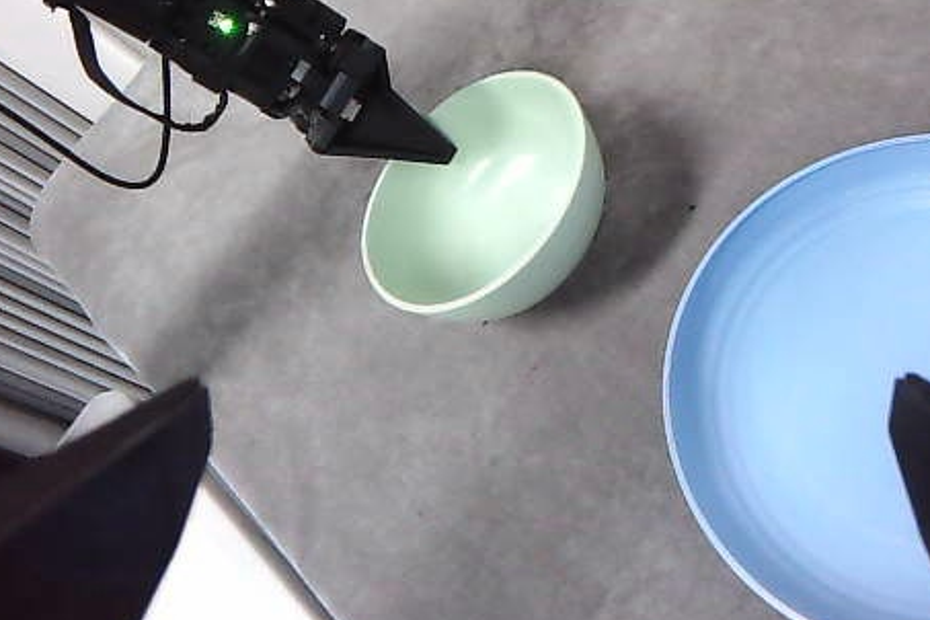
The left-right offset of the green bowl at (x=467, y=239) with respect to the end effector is 1.7 in left.
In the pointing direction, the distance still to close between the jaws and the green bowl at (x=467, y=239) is 13.5 in.
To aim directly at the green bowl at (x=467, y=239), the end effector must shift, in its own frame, down.
